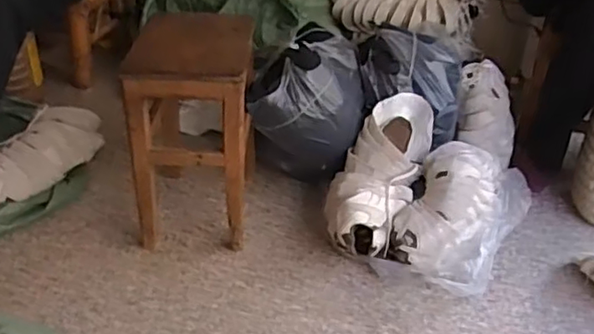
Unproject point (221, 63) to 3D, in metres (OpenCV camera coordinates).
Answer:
(-0.141, -0.192, 1.140)

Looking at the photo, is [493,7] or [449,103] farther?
[493,7]

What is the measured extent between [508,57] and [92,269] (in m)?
1.52

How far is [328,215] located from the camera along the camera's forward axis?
1.32 m

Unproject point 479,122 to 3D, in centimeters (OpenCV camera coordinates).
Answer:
(46.7, -11.4, 156.5)

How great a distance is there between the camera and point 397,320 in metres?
1.16

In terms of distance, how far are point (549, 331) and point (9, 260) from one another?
41.93 inches

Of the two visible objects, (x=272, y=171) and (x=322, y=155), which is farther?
(x=272, y=171)

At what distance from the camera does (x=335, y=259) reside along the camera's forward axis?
51.12 inches

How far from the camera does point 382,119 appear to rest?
144.1 cm

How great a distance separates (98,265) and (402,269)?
61.5 cm

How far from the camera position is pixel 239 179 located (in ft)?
3.93

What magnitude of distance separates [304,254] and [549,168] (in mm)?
707

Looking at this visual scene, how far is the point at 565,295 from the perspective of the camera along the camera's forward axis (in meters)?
1.25

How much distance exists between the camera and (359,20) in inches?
70.90

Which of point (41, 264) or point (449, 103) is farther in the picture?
point (449, 103)

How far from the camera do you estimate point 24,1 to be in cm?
157.4

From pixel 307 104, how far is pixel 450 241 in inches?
16.31

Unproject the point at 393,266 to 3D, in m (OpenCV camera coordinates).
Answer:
(0.197, 0.204, 1.249)

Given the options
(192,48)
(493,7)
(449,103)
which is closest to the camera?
(192,48)

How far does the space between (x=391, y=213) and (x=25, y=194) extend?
78.1 centimetres

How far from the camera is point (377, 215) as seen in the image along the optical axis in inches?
49.75

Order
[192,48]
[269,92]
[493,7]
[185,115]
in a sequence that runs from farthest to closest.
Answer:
[493,7] > [185,115] > [269,92] > [192,48]
